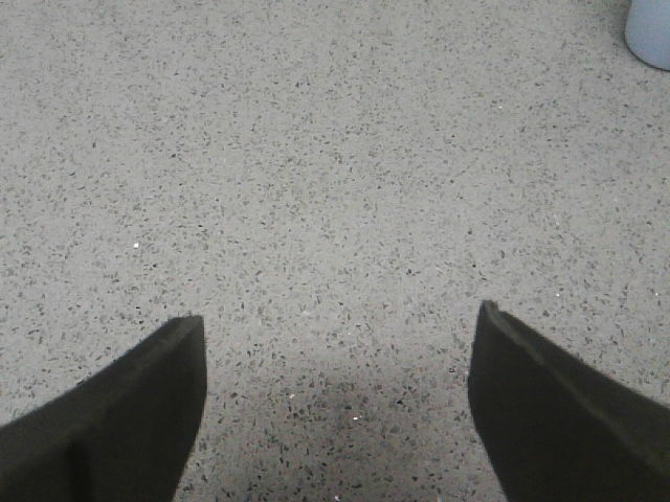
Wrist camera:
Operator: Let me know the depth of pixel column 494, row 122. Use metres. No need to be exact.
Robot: 0.31 m
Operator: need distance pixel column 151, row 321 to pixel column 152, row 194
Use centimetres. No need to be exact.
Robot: 7 cm
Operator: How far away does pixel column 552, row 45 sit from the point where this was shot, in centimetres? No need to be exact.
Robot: 34 cm
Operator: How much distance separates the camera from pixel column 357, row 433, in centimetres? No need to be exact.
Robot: 23 cm
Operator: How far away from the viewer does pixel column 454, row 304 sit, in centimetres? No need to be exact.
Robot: 25 cm
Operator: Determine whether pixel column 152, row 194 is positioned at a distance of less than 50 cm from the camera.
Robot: yep
